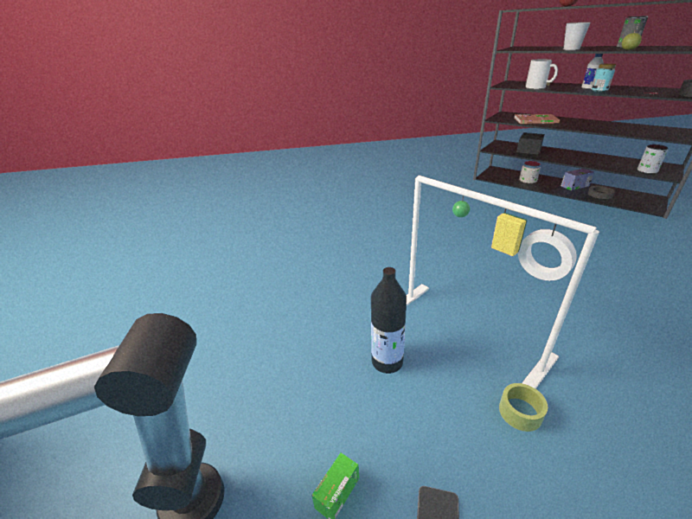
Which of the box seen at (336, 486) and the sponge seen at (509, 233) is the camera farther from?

the sponge

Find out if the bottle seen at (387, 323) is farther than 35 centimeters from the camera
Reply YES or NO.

YES

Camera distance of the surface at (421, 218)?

approximately 168.4 centimeters

